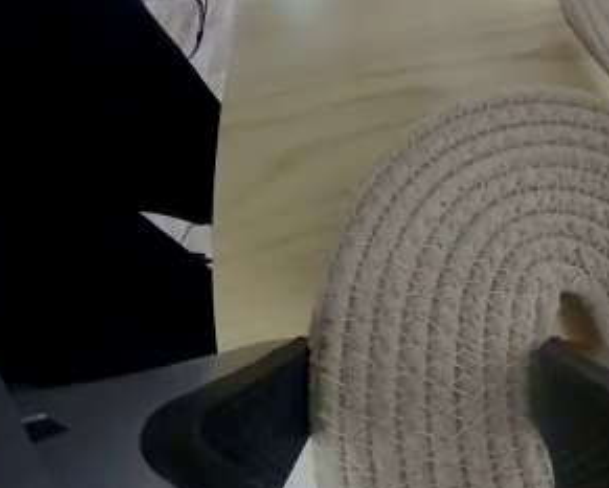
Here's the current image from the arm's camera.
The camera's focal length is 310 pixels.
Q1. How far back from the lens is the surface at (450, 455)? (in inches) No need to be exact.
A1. approximately 3 in

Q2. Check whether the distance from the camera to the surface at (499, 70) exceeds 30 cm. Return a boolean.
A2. false

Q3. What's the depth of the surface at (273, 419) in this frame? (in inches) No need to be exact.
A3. approximately 3 in

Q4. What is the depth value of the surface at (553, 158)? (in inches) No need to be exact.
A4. approximately 3 in

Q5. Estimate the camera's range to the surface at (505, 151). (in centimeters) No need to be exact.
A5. approximately 8 cm

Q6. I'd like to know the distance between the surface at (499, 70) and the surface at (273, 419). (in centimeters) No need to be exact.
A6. approximately 17 cm

